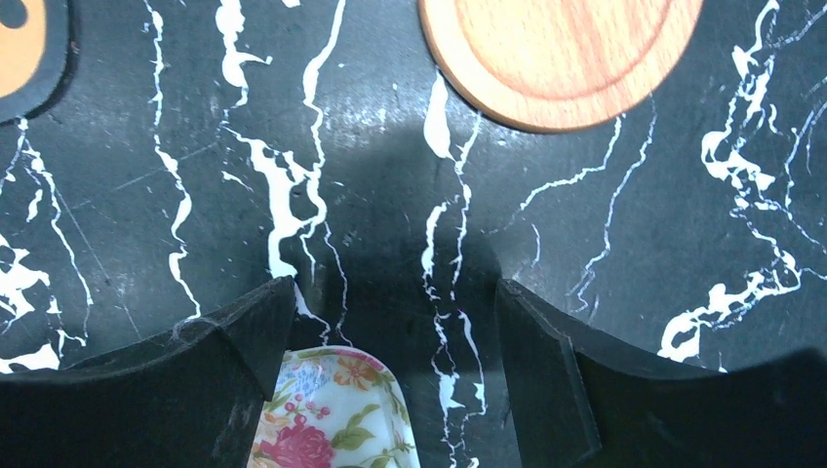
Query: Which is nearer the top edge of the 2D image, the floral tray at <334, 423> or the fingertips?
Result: the fingertips
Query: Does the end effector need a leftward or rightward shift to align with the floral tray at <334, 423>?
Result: left
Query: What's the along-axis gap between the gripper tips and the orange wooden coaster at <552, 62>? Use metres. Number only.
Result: 0.047
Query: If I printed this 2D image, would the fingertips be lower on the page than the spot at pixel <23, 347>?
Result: no
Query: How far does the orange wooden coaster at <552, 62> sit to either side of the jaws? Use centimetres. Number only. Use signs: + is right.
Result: 5.3
